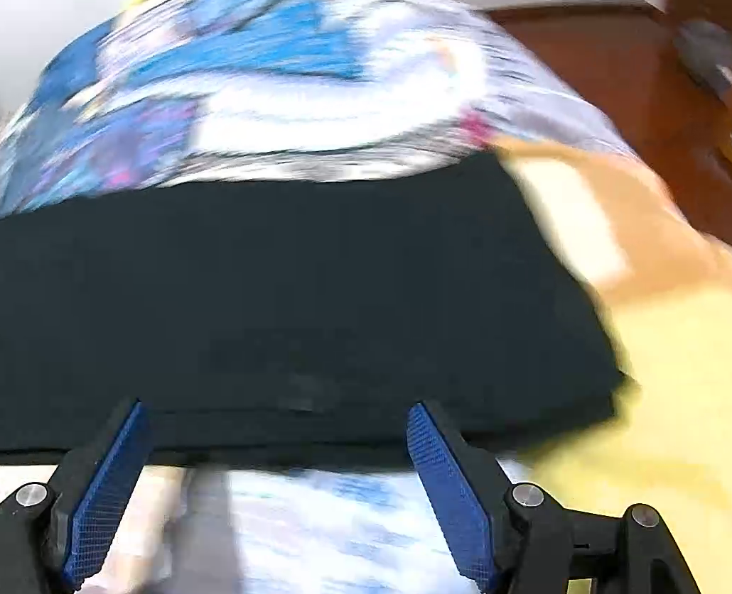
Input: Find the distance between the surface at x=553, y=240 and the camera.
Output: 0.230 metres
Input: What's the distance from my viewpoint to the surface at x=111, y=355?
Output: 0.161 metres
Input: Find how much deeper the surface at x=166, y=139 is than the surface at x=332, y=365 in this image.
Output: 0.167 metres
Input: Estimate depth: the surface at x=477, y=482.
Output: 0.082 metres
Input: Is the gap between the camera and the surface at x=634, y=184 smaller than 0.4 metres? True or false?
Output: True
